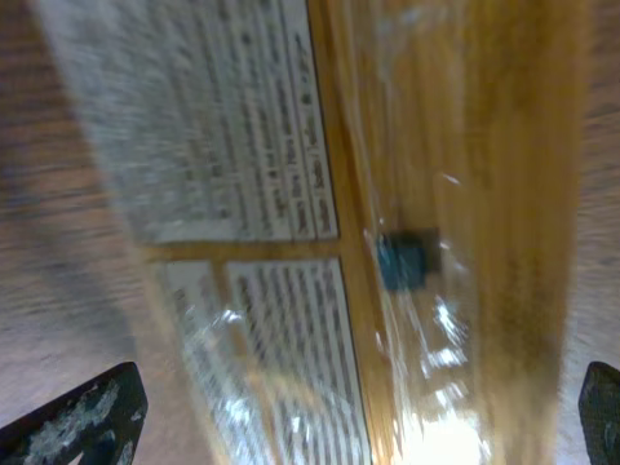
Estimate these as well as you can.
> Measure how far the orange packet at (344, 233) sits above or below the gripper's centerline in the wrist view.
(1) 1.8 in down (2) 1.8 in up
(2)
> how far left-right is the orange packet at (344, 233) relative to the hand
Report lengths in inches.
0.1 in to the left
